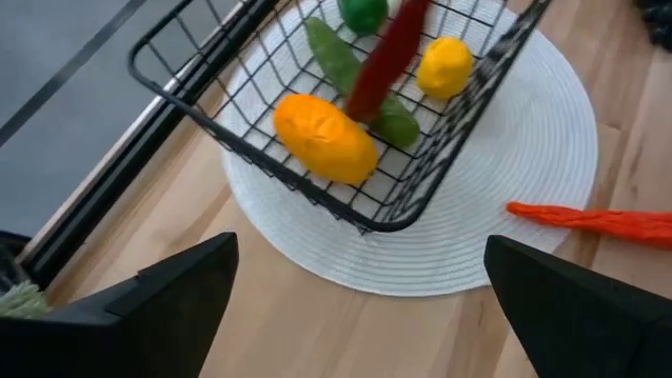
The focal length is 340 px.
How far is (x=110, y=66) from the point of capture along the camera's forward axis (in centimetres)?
153.0

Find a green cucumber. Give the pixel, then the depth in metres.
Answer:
[334,57], 0.332 metres

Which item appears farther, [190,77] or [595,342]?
[190,77]

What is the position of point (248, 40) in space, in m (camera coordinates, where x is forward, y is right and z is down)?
(0.390, -0.100, -0.170)

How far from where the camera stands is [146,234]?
0.309 meters

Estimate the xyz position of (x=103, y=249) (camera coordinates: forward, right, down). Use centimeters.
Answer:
(30.6, -20.9, 5.4)

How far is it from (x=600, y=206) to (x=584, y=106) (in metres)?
0.105

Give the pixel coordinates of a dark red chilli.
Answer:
(383,57)

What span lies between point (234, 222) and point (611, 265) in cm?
32.6

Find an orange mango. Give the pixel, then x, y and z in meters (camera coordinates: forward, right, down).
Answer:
(327, 138), at (0.278, -0.007, -0.041)

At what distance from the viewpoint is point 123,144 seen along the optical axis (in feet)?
1.097

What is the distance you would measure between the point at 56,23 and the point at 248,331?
2081mm

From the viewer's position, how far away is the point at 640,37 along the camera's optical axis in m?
0.368

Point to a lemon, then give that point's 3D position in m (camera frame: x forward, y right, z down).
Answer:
[445, 65], at (0.313, 0.100, -0.113)

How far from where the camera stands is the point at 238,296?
0.935 ft

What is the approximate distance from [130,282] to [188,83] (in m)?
0.335

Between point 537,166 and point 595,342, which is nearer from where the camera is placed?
point 595,342

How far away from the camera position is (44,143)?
1.394m

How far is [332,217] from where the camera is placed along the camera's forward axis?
0.306m

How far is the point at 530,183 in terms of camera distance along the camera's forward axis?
12.19 inches
